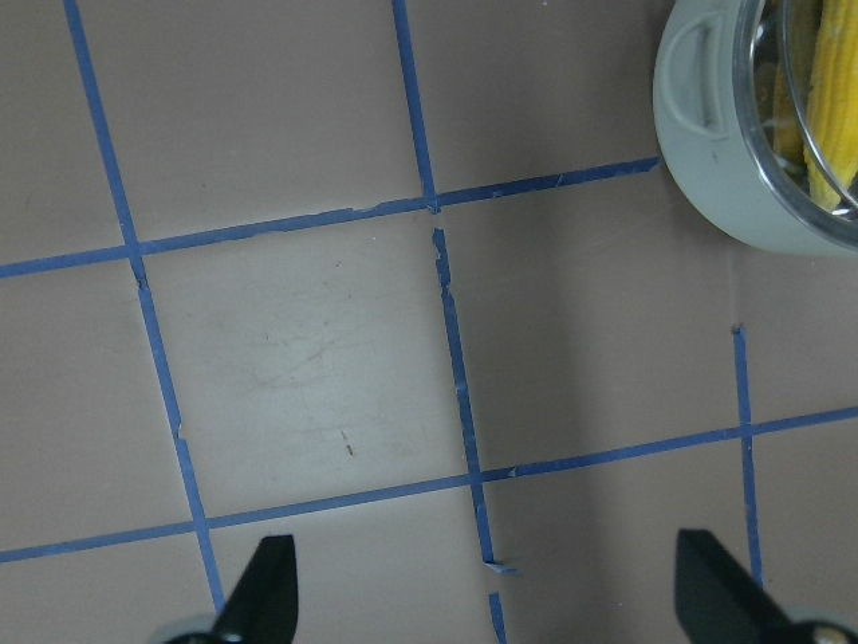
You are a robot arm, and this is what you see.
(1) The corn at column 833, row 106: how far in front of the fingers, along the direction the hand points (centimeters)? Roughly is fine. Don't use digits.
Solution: Twenty-seven centimetres.
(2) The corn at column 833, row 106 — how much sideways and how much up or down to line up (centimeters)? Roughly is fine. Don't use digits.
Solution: Right twenty-six centimetres, up eighteen centimetres.
